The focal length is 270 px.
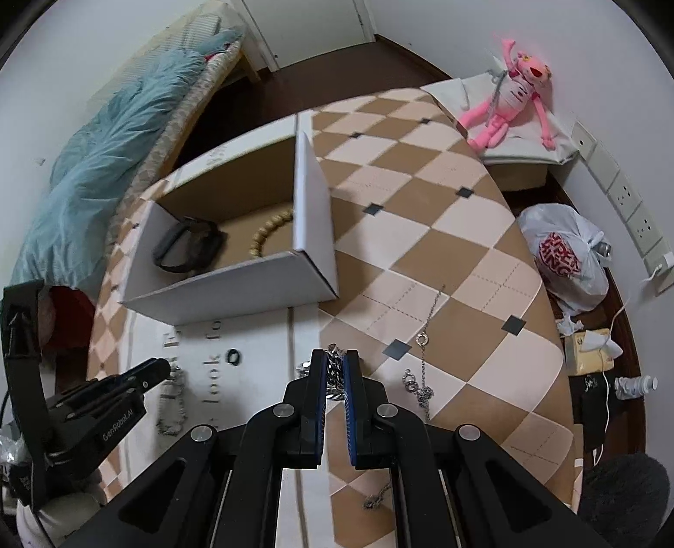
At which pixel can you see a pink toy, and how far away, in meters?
[510, 103], 0.502 meters

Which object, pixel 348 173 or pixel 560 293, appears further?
pixel 560 293

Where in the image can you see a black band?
[189,251]

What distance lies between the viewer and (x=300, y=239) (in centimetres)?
14.0

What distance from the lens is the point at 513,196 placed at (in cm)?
64.8

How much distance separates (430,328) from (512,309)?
6.2 centimetres

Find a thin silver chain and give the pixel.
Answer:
(170,407)

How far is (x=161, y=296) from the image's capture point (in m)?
0.17

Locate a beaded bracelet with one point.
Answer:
(267, 233)

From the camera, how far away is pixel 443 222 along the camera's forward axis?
0.662 feet

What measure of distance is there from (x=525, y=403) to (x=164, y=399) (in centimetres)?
30.5

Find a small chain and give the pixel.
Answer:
(377, 498)

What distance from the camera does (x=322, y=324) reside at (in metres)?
0.19

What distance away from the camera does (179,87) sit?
681mm

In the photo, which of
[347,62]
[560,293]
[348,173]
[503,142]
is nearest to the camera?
[348,173]

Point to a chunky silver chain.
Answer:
(335,372)

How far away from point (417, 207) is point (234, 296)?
163mm

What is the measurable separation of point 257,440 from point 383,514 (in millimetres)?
135

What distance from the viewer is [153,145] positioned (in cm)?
56.5

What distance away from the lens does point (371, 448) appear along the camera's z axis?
0.06 m

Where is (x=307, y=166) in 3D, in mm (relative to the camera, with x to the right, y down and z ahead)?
(-21, -77, 179)

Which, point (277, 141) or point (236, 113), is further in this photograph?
point (236, 113)

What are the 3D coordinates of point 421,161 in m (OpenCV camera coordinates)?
(0.083, -0.111, 0.238)
